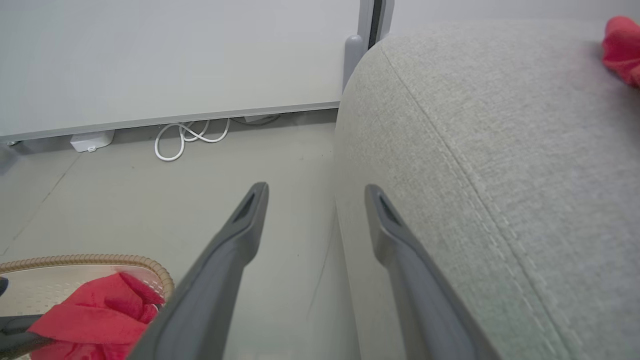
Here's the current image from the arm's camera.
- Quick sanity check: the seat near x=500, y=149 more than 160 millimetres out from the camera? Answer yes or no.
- no
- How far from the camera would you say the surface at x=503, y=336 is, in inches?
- The depth is 4 inches.
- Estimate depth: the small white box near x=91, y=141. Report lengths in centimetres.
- Roughly 65 centimetres from the viewpoint.
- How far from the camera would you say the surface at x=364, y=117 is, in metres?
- The camera is 0.23 metres from the surface at x=364, y=117.
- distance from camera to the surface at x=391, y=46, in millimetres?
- The camera is 252 millimetres from the surface at x=391, y=46.
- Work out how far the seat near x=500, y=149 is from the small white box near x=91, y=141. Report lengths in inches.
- ~35 inches
